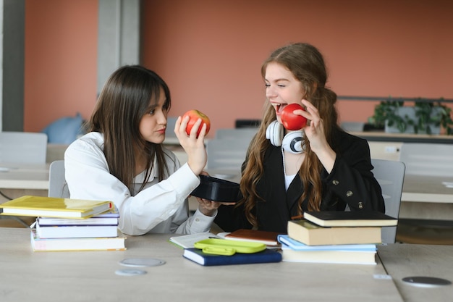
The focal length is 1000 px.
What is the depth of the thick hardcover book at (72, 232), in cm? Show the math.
Edges: (36, 231), (118, 232)
Physical size ~ 19.2 cm
Size in pixels = sqrt((118 - 36)**2 + (232 - 231)**2) = 82 px
Distance = focal length * physical size / size in pixels = 1000 * 19.2 / 82 = 234.1 cm
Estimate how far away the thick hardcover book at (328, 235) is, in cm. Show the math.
Edges: (287, 230), (381, 239)
Physical size ~ 21.3 cm
Size in pixels = sqrt((381 - 287)**2 + (239 - 230)**2) = 94 px
Distance = focal length * physical size / size in pixels = 1000 * 21.3 / 94 = 226.6 cm
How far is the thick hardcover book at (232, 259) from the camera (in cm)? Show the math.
Edges: (183, 257), (282, 257)
Physical size ~ 22.2 cm
Size in pixels = 282 - 183 = 99 px
Distance = focal length * physical size / size in pixels = 1000 * 22.2 / 99 = 224.2 cm
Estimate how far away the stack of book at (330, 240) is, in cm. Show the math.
Edges: (277, 237), (382, 237)
Physical size ~ 23.6 cm
Size in pixels = 382 - 277 = 105 px
Distance = focal length * physical size / size in pixels = 1000 * 23.6 / 105 = 224.8 cm
